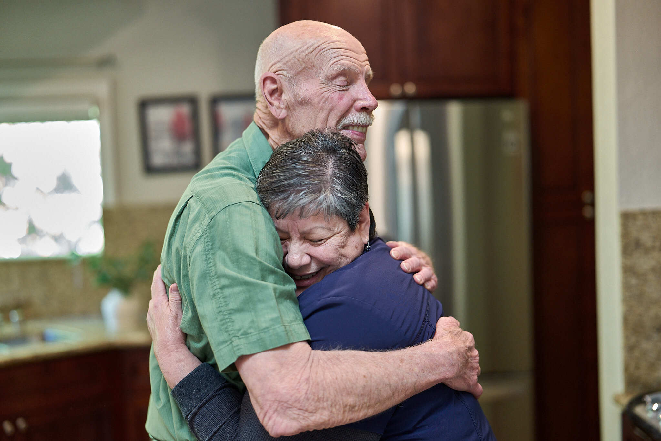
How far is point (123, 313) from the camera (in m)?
2.895
